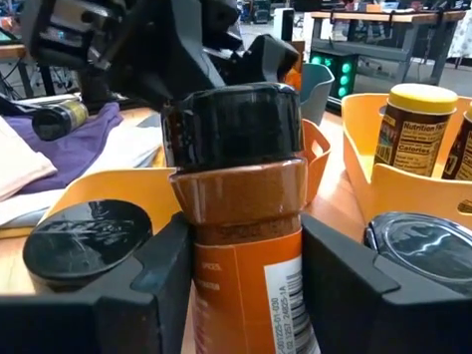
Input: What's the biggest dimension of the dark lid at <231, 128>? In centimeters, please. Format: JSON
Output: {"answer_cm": 3.9}
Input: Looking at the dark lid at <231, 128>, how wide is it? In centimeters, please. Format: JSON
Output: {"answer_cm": 2.0}
